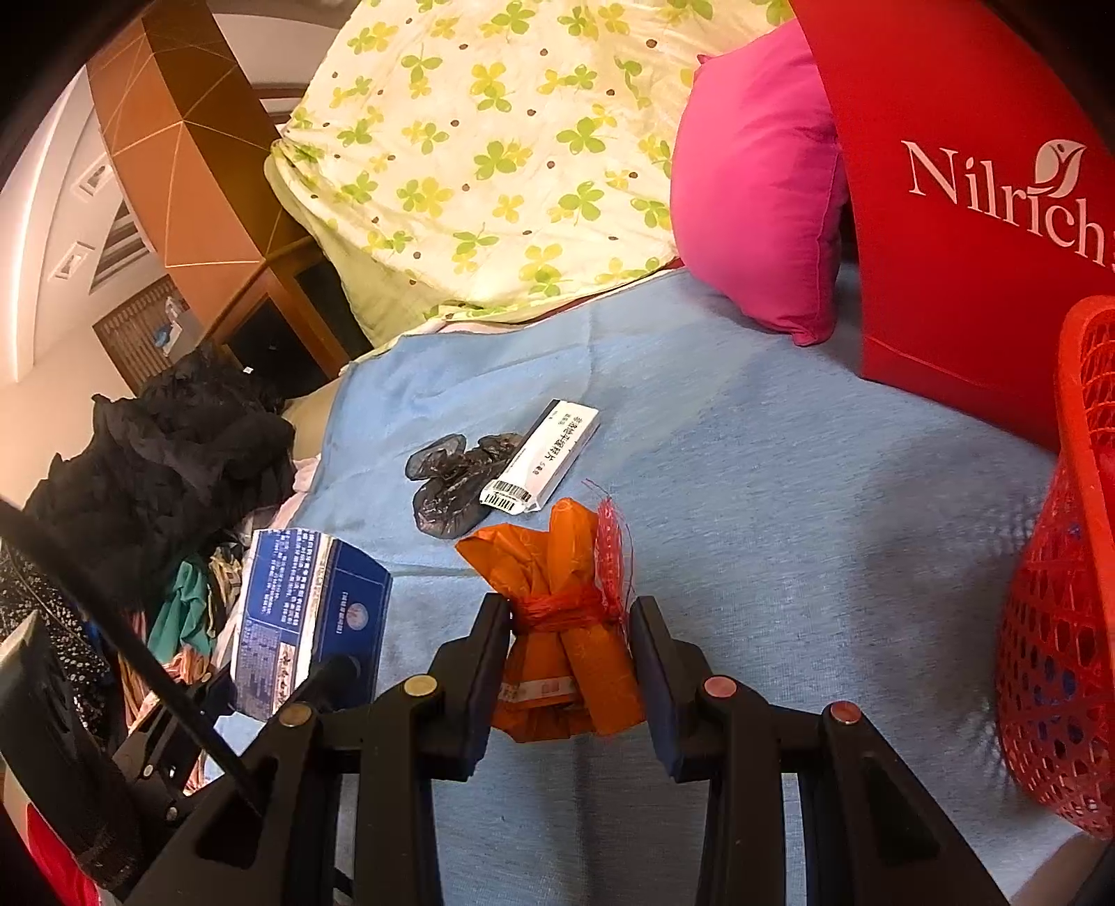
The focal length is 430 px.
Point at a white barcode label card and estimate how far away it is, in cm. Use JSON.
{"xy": [536, 470], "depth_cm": 32.3}
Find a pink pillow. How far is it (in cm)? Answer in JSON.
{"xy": [760, 187], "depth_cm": 28.0}
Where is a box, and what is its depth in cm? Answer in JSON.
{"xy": [311, 596], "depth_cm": 15.1}
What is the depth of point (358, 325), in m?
1.054
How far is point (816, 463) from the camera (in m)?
0.247
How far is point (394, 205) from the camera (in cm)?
79.7
